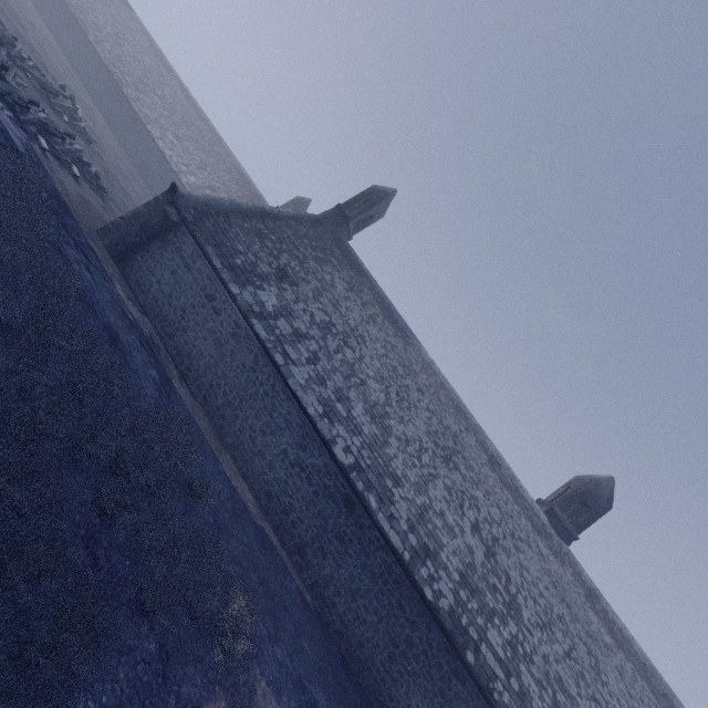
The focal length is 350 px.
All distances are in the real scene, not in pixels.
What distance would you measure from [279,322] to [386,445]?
5.95 metres

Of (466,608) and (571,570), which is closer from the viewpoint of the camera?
(466,608)

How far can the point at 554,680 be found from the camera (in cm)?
1181

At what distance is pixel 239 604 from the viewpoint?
6.39 metres

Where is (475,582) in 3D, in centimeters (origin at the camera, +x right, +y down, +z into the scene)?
(407, 767, 1189)

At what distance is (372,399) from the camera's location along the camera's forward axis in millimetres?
13758

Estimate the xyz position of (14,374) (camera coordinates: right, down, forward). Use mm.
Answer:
(-4804, 290, 5016)

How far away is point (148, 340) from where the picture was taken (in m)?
11.1

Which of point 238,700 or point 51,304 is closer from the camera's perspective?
point 238,700

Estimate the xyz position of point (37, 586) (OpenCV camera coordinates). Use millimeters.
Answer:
(-3296, 2422, 3682)

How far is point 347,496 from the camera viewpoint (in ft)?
36.6

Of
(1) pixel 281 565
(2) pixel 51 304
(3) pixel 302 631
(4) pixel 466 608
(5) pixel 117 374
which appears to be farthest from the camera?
(4) pixel 466 608

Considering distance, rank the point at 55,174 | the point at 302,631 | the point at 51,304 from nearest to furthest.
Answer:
the point at 51,304 < the point at 302,631 < the point at 55,174

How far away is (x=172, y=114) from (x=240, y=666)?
4575 cm

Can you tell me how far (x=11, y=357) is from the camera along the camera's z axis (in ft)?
16.6

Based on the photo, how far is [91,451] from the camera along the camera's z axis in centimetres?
556

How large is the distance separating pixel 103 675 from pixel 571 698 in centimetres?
1522

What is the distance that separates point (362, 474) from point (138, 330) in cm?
828

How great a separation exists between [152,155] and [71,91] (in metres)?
6.87

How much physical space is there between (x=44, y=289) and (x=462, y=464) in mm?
14918

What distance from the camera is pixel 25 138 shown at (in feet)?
37.4

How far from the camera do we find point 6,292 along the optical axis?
227 inches

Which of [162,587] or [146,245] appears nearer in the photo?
[162,587]
